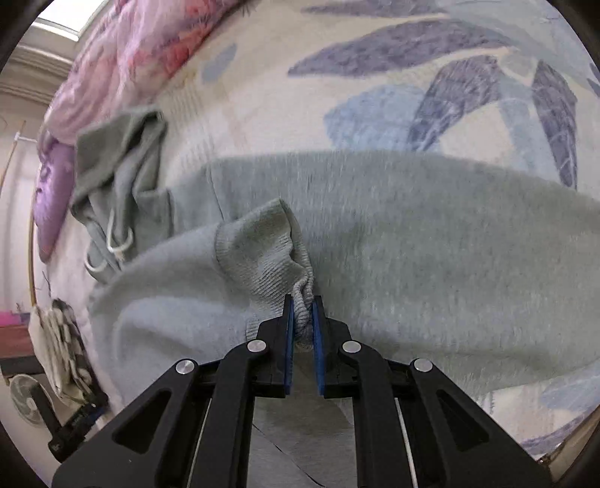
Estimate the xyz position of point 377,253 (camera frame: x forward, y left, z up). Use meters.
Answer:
(0.143, -0.050, -0.005)

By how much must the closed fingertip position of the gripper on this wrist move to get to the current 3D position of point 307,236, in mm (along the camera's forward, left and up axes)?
(26, -4, 42)

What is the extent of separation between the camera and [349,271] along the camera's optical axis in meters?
0.15

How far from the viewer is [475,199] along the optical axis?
0.12 metres

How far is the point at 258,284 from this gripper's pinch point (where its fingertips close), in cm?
3.3

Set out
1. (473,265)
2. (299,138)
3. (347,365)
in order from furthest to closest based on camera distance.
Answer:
(299,138)
(473,265)
(347,365)

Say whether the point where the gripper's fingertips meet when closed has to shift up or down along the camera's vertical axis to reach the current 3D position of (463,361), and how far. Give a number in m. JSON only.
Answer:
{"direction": "down", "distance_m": 0.041}

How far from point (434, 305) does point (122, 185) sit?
37.9 cm

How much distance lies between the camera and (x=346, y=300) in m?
0.14

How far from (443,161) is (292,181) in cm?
10.8

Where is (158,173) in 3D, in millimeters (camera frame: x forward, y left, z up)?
(254, 188, 95)

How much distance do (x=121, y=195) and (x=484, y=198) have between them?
15.73 inches

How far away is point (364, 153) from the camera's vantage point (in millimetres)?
145

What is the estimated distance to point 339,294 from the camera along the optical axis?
14.6 centimetres

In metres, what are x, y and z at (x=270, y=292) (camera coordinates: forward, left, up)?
(0.140, 0.018, -0.030)

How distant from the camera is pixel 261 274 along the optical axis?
0.14m

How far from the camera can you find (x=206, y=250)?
150 mm

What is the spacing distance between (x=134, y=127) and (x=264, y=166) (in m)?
0.28

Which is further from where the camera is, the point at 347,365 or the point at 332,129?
the point at 332,129

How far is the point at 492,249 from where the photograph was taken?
11.0 centimetres

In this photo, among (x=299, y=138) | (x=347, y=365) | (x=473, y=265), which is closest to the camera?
(x=347, y=365)

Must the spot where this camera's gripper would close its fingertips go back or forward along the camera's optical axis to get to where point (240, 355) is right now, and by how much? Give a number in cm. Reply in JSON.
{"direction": "back", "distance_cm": 5.5}

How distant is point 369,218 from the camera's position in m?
0.14

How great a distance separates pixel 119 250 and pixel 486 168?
408 mm

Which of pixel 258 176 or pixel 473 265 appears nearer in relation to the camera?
pixel 473 265

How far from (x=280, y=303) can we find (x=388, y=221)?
8.6cm
